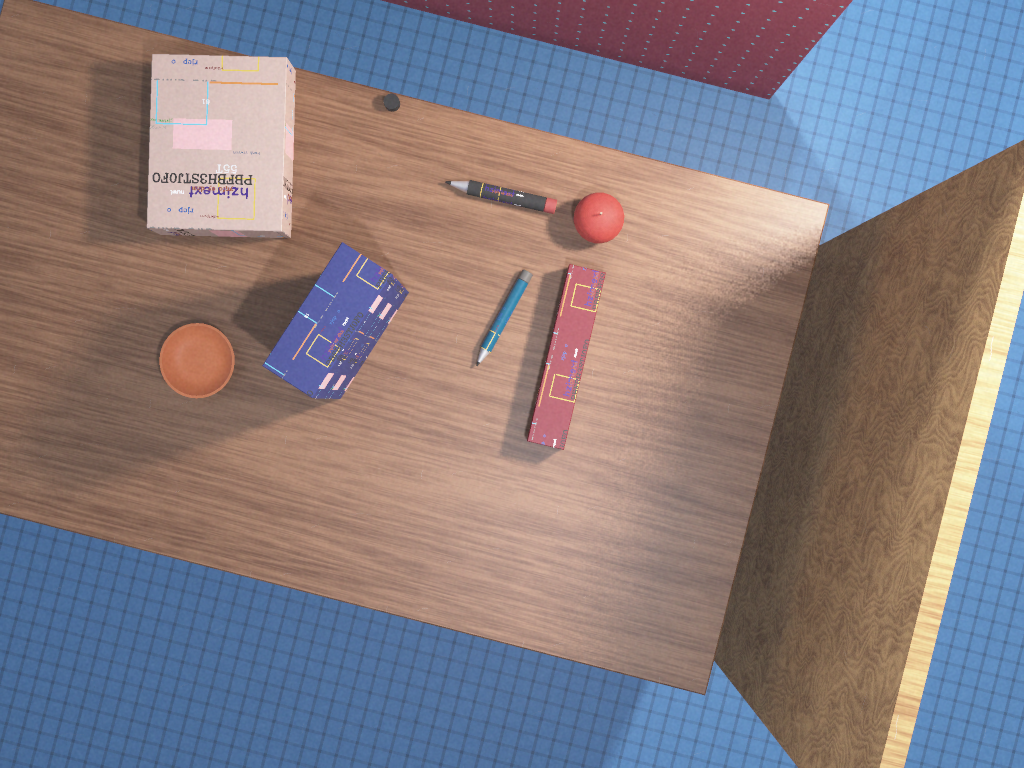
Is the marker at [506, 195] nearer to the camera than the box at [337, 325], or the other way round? box
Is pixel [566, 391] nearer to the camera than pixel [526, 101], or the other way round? pixel [566, 391]
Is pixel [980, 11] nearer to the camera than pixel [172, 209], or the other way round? pixel [172, 209]
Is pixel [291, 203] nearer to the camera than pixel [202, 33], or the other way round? pixel [291, 203]
